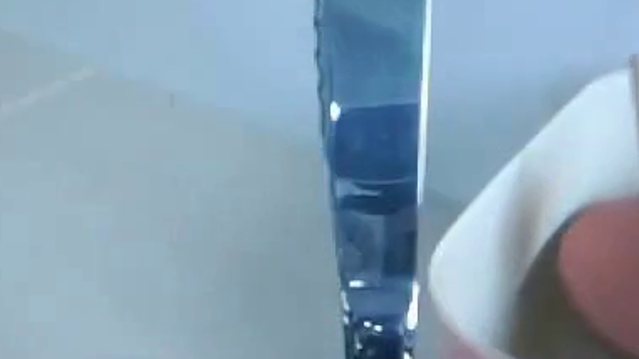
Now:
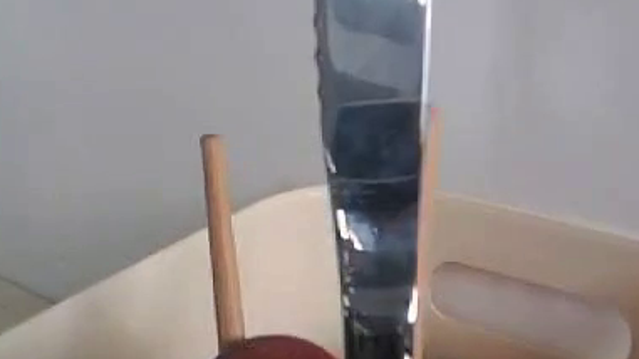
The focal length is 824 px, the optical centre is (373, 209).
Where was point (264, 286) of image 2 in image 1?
[586, 144]
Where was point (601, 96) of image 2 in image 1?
out of view
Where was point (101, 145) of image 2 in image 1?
hidden
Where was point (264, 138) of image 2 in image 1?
[558, 41]
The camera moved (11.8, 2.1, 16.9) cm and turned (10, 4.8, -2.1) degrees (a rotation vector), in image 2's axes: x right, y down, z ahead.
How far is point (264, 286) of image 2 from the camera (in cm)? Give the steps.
In image 1: (586, 144)
Lens distortion: small
Corrected for the turn = (586, 144) rotated by (-10, -4.8, 2.1) degrees = (514, 295)
Disparity in x = 514 − 264 = 250 px
Pixels from centre = 514 − 373 = 141 px
Depth = (focal length × move right − pixels from centre × move ahead) / disparity = (824 × 11.8 − 141 × 16.9) / 250 = (9723.2 − 2382.9) / 250 = 7340.3 / 250 = 29.4 cm
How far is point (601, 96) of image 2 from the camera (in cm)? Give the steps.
In image 1: out of view, so can't triangulate
Estimated depth ≈ 25.9 cm
